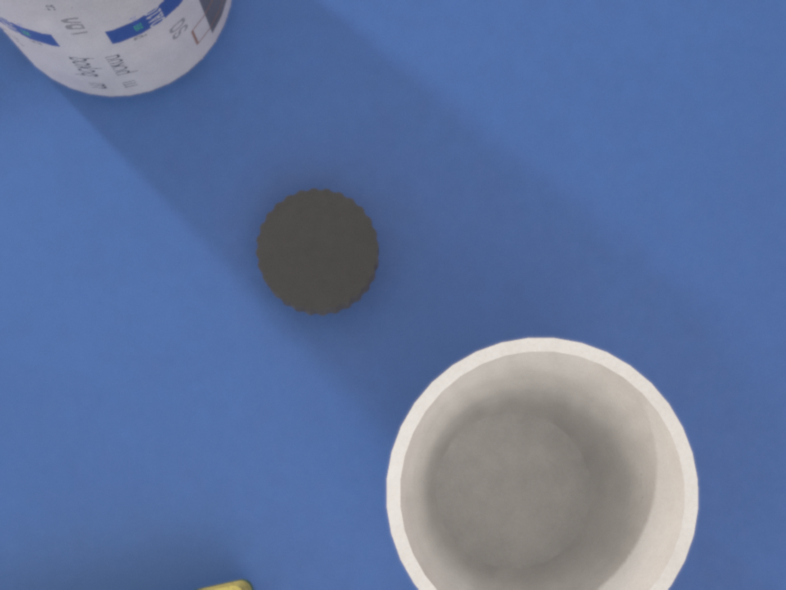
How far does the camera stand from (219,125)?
18.52 inches

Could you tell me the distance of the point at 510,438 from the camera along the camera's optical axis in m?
0.457

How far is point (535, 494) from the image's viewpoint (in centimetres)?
45.5

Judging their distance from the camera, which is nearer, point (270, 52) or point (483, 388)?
point (483, 388)

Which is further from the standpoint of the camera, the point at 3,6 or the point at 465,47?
the point at 465,47

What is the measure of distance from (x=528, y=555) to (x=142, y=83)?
167 millimetres

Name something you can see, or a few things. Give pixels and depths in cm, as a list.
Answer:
- cup [542, 475]: 45.6 cm

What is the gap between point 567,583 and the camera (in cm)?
41.8

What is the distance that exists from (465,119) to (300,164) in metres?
0.048

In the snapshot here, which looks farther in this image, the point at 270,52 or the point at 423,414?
the point at 270,52

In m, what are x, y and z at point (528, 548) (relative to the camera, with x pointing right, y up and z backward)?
(0.037, -0.069, -0.454)

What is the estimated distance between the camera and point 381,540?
1.502 ft

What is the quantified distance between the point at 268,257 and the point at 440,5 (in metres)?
0.090

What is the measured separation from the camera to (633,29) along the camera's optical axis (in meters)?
0.474

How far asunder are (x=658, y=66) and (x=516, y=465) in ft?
0.395

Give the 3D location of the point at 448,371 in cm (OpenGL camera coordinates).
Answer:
(1.2, -1.7, -37.1)

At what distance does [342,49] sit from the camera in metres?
0.473

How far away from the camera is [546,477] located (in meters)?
0.456
